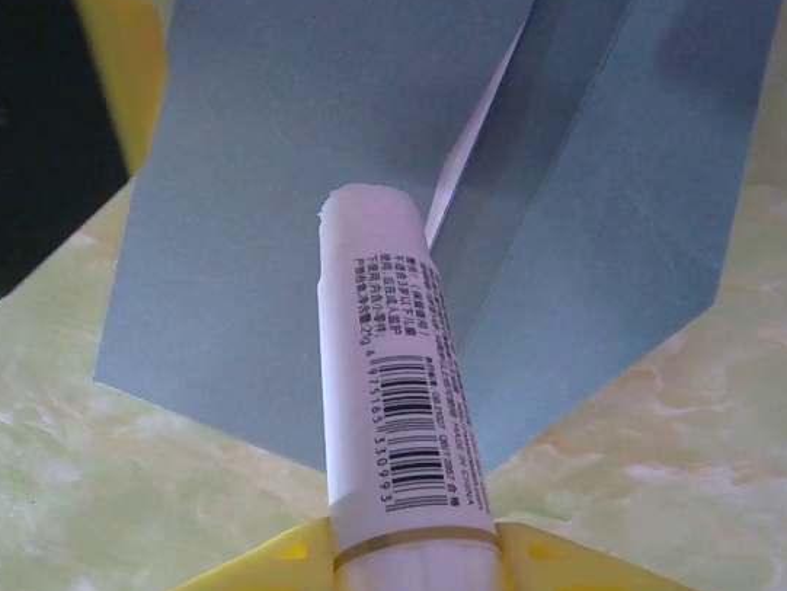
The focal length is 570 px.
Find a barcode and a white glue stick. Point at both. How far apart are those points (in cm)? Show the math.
Barcode: pixel (416, 469), depth ≈ 7.7 cm
White glue stick: pixel (416, 564), depth ≈ 7.1 cm
Difference across the image ≈ 1.0 cm
Depth difference = 7.7 − 7.1 = 0.6 cm
Straight-line distance = √(difference across the image² + depth difference²) = √(1.0² + 0.6²) = 1.2 cm
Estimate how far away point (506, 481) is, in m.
0.194
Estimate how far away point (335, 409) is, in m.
0.087
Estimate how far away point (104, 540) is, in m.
0.219
